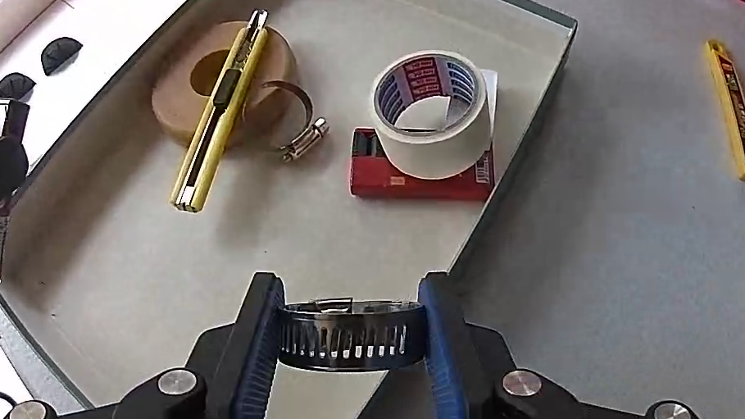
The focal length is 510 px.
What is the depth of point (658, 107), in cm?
25.3
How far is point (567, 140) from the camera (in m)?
0.250
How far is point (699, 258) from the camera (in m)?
0.207
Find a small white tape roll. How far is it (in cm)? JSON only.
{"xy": [420, 153], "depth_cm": 20.8}
